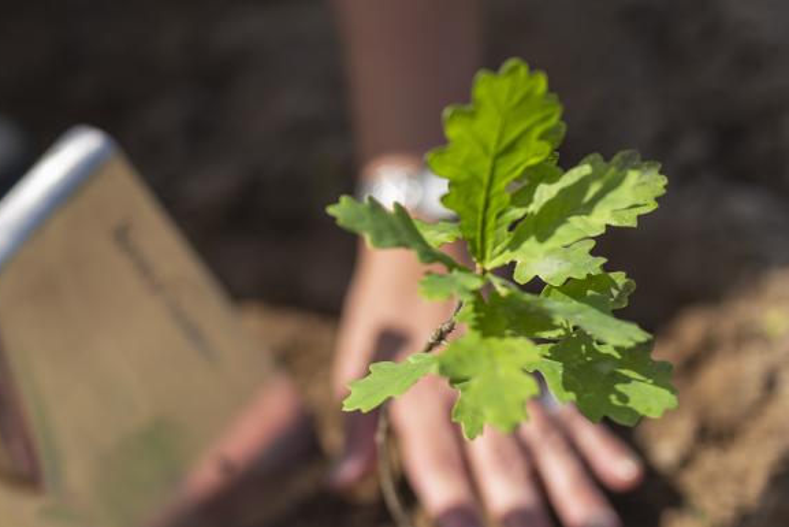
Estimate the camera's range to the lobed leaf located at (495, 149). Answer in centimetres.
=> About 56.8 centimetres
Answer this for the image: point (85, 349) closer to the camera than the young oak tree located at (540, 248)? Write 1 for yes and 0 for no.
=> 0
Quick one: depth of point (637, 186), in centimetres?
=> About 56.9 centimetres
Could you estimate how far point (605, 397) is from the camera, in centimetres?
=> About 57.2 centimetres
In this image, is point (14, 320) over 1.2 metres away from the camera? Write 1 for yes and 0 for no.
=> 0
